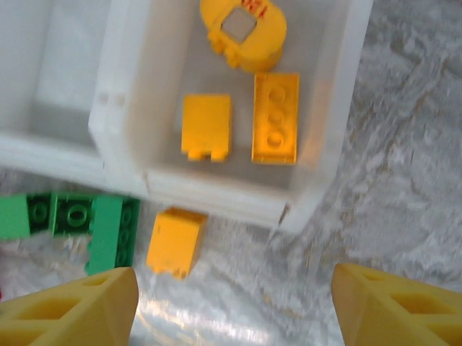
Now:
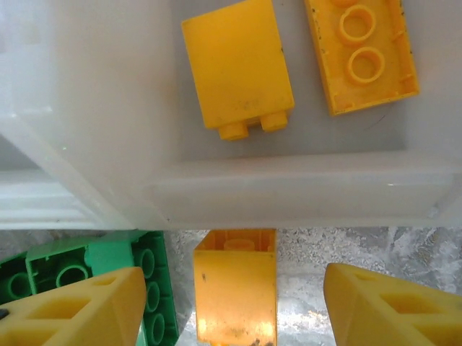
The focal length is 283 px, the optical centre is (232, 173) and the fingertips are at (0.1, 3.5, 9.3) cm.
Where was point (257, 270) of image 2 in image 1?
[189, 231]
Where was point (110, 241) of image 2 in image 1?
[110, 199]
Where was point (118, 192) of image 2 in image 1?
[129, 172]
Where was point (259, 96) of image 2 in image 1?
[212, 141]
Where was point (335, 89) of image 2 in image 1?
[255, 149]
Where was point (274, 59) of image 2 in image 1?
[224, 125]
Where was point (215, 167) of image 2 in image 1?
[181, 172]
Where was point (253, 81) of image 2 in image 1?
[211, 134]
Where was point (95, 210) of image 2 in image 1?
[112, 178]
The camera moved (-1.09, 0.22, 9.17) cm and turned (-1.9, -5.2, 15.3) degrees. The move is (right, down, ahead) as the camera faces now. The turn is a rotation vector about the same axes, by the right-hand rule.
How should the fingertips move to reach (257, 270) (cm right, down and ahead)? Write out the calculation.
Match in image 1: (189, 231)
Lens distortion: small
Corrected for the turn = (189, 231) rotated by (1.9, 5.2, -15.3) degrees = (230, 227)
Shift in y = 227 - 270 = -43 px
Pixels from centre = 227 - 173 = 54 px
Depth = (focal length * move down - pixels from centre * move ahead) / shift = (283 * 0.22 - 54 * 9.17) / (-43) = (62.26 - 495.18) / (-43) = -432.92 / (-43) = 10.1 cm
Right of the camera = (x - centre x) * depth / focal length = (257 - 232) * 10.1 / 283 = 0.9 cm
Down from the camera = (y - centre y) * depth / focal length = (270 - 173) * 10.1 / 283 = 3.5 cm
Offset = (right, down, depth) - fingertips = (0.9, 3.5, 10.1) - (0.1, 3.5, 9.3) = (0.8, 0.0, 0.8) cm
Would the fingertips close on that exact spot? maybe
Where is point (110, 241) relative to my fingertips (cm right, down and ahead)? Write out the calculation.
Match in image 1: (110, 199)
Lens distortion: small
Corrected for the turn = (110, 199) rotated by (1.9, 5.2, -15.3) degrees = (149, 216)
Shift in x = 149 - 110 = 39 px
Pixels from centre = 149 - 232 = -83 px
Depth = (focal length * move right - pixels from centre * move ahead) / shift = (283 * (-1.09) - (-83) * 9.17) / 39 = (-308.47 - (-761.11)) / 39 = 452.64 / 39 = 11.6 cm
Right of the camera = (x - centre x) * depth / focal length = (110 - 232) * 11.6 / 283 = -5.0 cm
Down from the camera = (y - centre y) * depth / focal length = (241 - 173) * 11.6 / 283 = 2.8 cm
Offset = (right, down, depth) - fingertips = (-5.0, 2.8, 11.6) - (0.1, 3.5, 9.3) = (-5.1, -0.7, 2.3) cm
Would the fingertips close on that exact spot? no
